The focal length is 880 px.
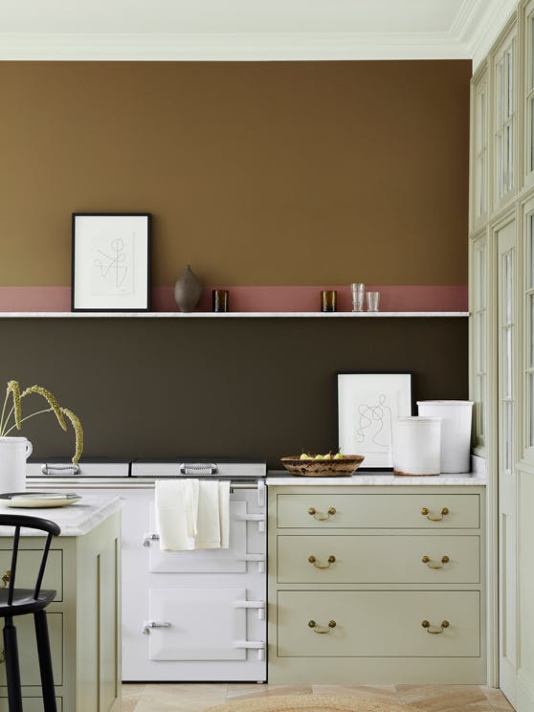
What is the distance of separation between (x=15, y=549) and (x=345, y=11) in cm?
334

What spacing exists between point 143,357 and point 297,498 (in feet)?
4.09

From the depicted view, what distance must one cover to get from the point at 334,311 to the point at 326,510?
1.13 m

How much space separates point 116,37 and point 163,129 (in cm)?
55

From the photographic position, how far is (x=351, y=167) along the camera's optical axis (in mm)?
4984

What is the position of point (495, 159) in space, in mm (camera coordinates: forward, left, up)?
(4414, -1139, 981)

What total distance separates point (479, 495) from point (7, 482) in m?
2.33

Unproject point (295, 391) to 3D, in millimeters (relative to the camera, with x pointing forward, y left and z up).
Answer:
(4953, -158, -201)

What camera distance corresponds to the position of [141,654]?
4.33m

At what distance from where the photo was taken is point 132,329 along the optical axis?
497 centimetres

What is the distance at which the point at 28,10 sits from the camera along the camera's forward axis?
4570 millimetres

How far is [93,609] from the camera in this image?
9.75ft

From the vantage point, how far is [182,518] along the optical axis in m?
4.29

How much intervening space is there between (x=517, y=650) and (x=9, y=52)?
4087 mm

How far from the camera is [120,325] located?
4973 mm

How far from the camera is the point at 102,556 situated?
3.13 meters

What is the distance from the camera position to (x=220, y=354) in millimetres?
4965

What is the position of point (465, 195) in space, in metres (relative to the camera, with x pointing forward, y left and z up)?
(4.95, -1.11, 0.90)
